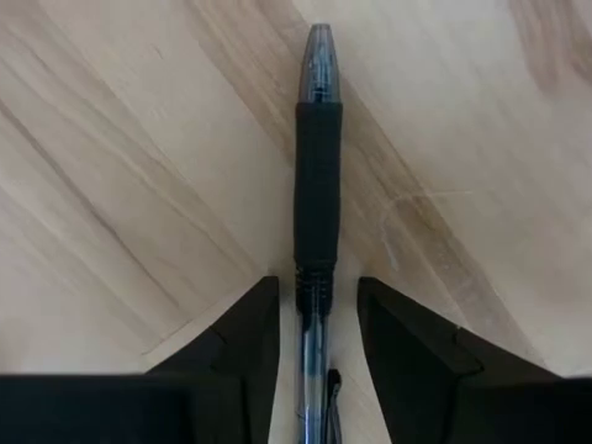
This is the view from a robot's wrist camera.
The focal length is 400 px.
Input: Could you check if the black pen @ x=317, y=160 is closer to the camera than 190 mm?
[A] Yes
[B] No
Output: A
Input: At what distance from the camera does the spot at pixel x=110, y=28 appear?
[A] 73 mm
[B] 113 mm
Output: A
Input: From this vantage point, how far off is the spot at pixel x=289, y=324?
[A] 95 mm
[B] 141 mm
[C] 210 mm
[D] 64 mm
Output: A
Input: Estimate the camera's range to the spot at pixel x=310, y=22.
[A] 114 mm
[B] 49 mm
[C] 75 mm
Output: C
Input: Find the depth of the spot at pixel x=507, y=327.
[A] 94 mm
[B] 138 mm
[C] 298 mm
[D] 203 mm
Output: A
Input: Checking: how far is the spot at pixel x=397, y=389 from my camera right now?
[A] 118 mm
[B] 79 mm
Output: B
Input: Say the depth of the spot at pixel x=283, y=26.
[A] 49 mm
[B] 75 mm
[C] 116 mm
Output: B
